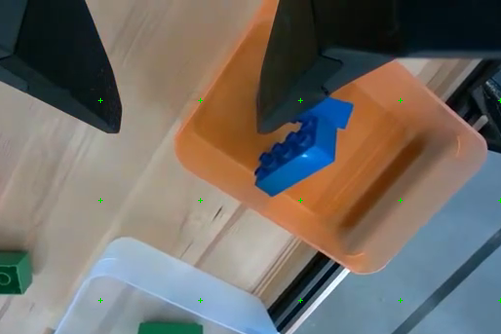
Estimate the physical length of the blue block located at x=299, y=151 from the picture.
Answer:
3 inches
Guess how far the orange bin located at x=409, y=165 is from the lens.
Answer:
11 inches
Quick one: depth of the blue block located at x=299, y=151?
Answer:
8 inches
